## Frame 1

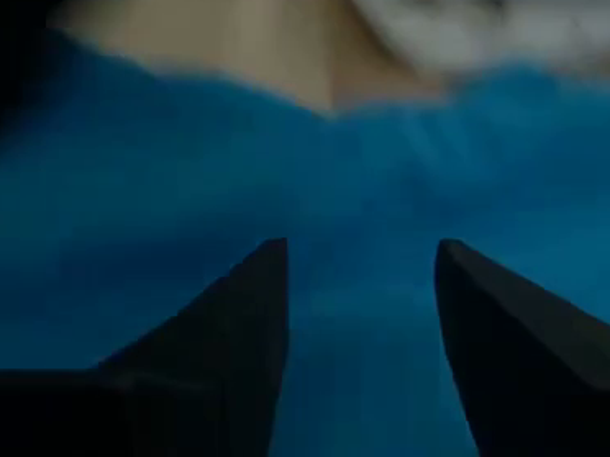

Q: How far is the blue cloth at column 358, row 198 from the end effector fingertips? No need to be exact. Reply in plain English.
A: The gap from the gripper tips to the blue cloth at column 358, row 198 is around 3 in.
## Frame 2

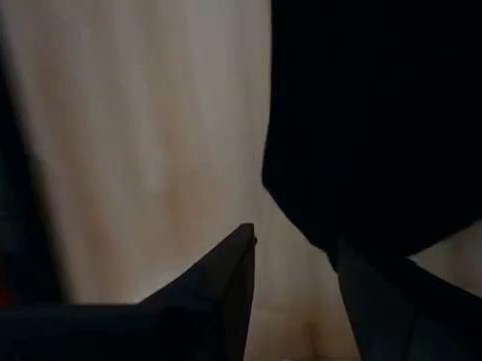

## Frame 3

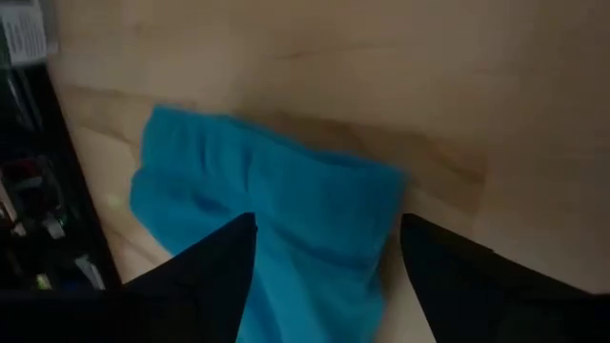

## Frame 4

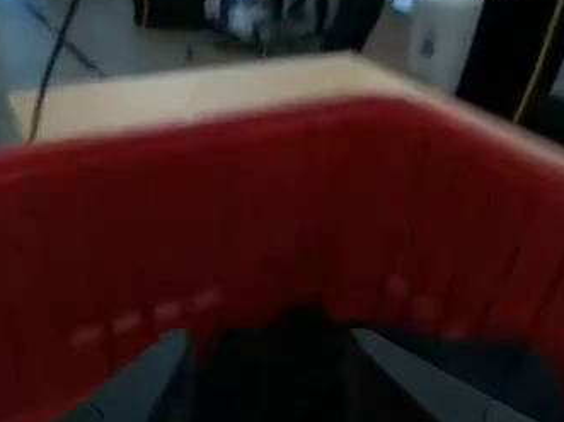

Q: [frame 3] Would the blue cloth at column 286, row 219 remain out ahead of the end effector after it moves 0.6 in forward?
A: yep
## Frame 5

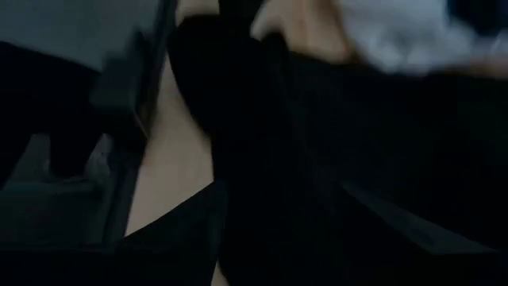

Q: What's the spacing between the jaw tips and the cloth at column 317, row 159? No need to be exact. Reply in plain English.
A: The distance separating the cloth at column 317, row 159 from the fingertips is 5 in.
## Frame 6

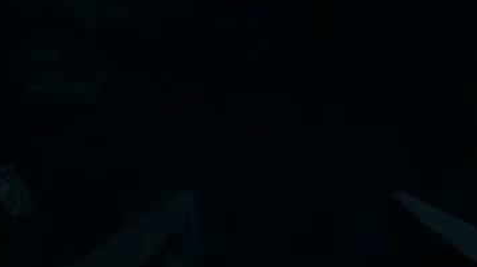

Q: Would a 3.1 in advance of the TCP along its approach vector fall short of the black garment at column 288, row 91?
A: yep
